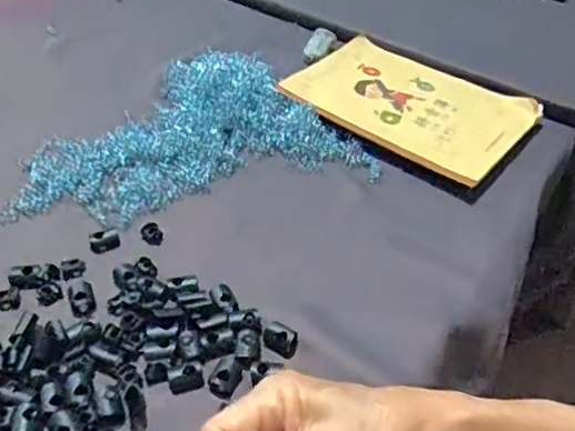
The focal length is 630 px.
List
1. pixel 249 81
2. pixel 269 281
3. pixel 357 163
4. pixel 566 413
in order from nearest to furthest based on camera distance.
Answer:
pixel 566 413, pixel 269 281, pixel 357 163, pixel 249 81

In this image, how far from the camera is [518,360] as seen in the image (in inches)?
35.50

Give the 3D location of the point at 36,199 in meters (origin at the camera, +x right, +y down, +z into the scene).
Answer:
(-0.189, -0.012, 0.489)

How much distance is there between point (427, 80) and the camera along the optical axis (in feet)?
2.024

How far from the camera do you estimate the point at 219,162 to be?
0.528m

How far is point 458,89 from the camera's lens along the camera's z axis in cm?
60.0

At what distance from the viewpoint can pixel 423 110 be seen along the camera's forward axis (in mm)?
581

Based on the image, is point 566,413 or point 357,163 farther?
point 357,163

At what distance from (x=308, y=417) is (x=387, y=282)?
17.5cm

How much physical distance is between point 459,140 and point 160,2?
41.6 cm

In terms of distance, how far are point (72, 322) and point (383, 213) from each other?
234mm

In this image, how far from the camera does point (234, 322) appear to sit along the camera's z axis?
15.97 inches

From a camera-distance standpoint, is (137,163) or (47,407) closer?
(47,407)

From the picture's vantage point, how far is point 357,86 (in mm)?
611

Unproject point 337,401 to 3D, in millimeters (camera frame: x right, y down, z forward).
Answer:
(23, 87, 296)

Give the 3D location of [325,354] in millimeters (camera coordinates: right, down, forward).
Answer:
(24, 87, 397)

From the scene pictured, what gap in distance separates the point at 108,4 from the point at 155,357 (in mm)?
518

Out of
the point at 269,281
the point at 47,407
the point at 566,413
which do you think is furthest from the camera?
the point at 269,281

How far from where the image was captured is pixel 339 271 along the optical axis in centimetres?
44.7

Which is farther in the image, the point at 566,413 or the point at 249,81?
the point at 249,81

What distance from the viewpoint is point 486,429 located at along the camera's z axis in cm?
29.7

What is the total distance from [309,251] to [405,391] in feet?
0.563

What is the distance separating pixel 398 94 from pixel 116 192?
0.276 metres
